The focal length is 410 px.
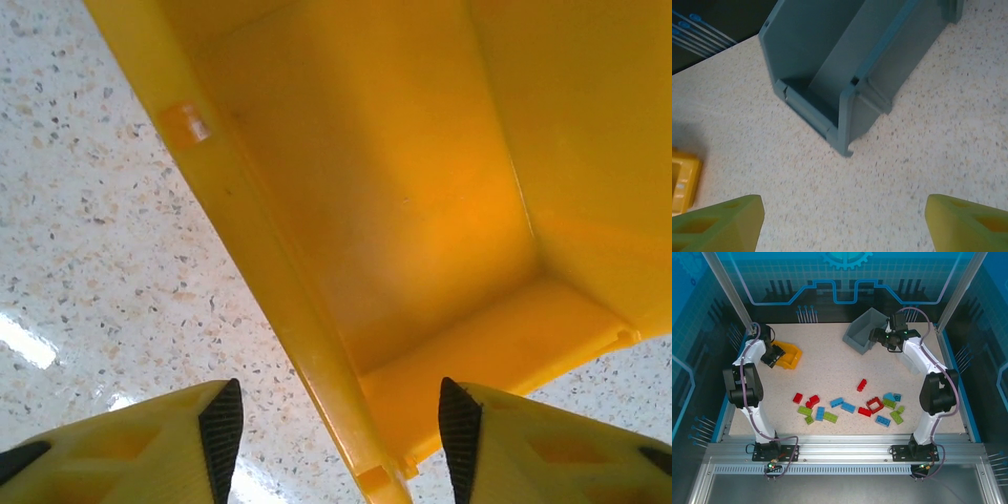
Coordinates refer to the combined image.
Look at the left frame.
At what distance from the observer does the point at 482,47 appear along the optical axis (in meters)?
0.15

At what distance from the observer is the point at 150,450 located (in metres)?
0.06

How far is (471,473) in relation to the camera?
7.3cm

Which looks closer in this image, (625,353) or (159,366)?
(159,366)

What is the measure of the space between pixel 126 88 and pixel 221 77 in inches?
1.20

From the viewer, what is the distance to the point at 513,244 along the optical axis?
0.18 m

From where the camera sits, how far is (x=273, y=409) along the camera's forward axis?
0.17 meters

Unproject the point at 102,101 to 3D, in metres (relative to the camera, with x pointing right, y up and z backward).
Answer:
(-0.076, 0.048, -0.132)

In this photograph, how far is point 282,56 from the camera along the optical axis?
0.14 metres

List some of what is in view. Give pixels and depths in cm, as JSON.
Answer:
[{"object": "yellow-orange bin", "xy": [420, 210], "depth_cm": 16.7}]

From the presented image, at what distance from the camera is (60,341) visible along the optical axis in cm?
14.7

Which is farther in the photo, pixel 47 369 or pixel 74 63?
pixel 47 369

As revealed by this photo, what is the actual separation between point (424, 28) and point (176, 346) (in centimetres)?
15.2

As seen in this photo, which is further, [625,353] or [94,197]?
[625,353]

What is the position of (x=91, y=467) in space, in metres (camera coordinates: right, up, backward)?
(-0.034, -0.031, -0.057)

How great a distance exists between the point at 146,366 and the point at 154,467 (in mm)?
112

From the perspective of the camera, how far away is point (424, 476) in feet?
0.67

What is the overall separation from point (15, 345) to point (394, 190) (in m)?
0.15
